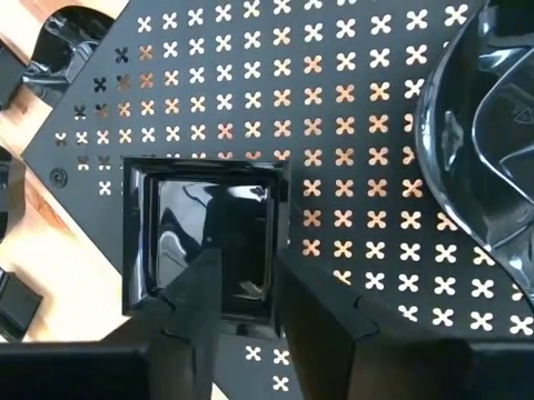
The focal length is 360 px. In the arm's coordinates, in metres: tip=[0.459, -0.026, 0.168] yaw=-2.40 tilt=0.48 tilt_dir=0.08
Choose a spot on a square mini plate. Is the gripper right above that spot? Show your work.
Square mini plate: pixel (203, 240)
Spot straight below the gripper: (274, 246)
Offset right in the picture ~ -0.030 m
Offset up in the picture ~ 0.000 m
Picture right, in the arm's axes = (cos(yaw), sin(yaw)) = (cos(-2.40), sin(-2.40)) = (-0.737, -0.675)
Picture up, in the arm's axes = (-sin(yaw), cos(yaw)) = (0.675, -0.737)
Move = offset right * picture right + offset up * picture up = -0.030 * (-0.737, -0.675) + 0.000 * (0.675, -0.737) = (0.022, 0.020) m
Target = tip + move = (0.459, -0.026) + (0.022, 0.020) = (0.481, -0.006) m
Distance to move = sqrt(0.022**2 + 0.020**2) = 0.030 m
Lined up (within 0.02 m)? 0.030 >= 0.02, so no
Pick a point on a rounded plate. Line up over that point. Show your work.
Rounded plate: pixel (507, 156)
Spot straight below the gripper: (274, 246)
Offset right in the picture ~ 0.071 m
Offset up in the picture ~ 0.033 m
Picture right, in the arm's axes = (cos(yaw), sin(yaw)) = (cos(-2.40), sin(-2.40)) = (-0.737, -0.675)
Picture up, in the arm's axes = (-sin(yaw), cos(yaw)) = (0.675, -0.737)
Move = offset right * picture right + offset up * picture up = 0.071 * (-0.737, -0.675) + 0.033 * (0.675, -0.737) = (-0.030, -0.072) m
Target = tip + move = (0.459, -0.026) + (-0.030, -0.072) = (0.429, -0.098) m
Distance to move = sqrt((-0.030)**2 + (-0.072)**2) = 0.078 m
Lined up to begin with (within 0.02 m)? 0.078 >= 0.02, so no
